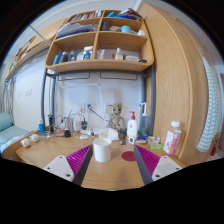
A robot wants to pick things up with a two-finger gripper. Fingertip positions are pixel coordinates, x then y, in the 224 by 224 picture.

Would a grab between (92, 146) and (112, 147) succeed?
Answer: Yes

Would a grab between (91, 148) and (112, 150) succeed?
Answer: Yes

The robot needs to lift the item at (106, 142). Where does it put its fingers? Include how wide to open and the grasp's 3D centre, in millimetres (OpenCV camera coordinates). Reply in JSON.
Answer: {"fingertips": [[92, 147], [112, 147]], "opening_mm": 90, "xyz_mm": [-43, 155, 354]}

